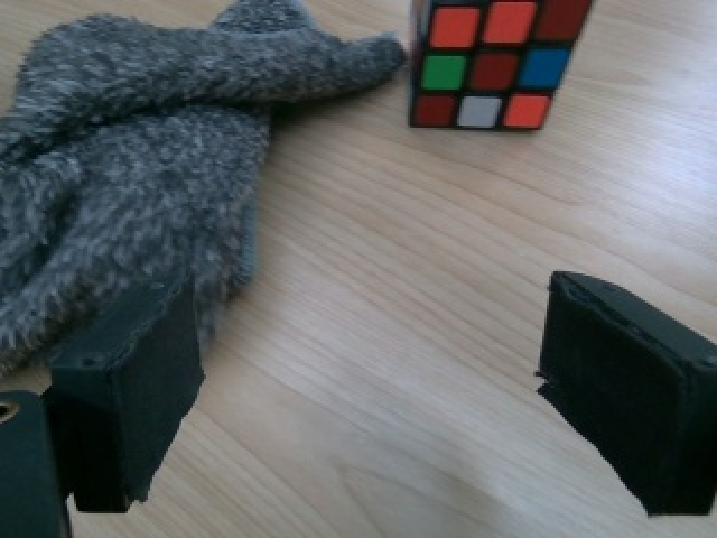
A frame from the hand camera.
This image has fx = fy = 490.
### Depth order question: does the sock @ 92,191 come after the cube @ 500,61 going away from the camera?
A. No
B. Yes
A. No

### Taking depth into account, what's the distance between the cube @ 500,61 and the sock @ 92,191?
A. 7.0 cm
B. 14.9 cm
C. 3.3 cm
B. 14.9 cm

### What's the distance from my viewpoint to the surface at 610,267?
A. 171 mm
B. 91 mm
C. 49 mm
A. 171 mm

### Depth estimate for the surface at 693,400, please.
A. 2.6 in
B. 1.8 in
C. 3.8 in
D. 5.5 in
A. 2.6 in

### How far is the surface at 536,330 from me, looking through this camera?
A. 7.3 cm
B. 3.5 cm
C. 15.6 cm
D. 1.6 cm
C. 15.6 cm

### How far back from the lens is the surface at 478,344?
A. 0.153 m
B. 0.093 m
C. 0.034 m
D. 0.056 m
A. 0.153 m

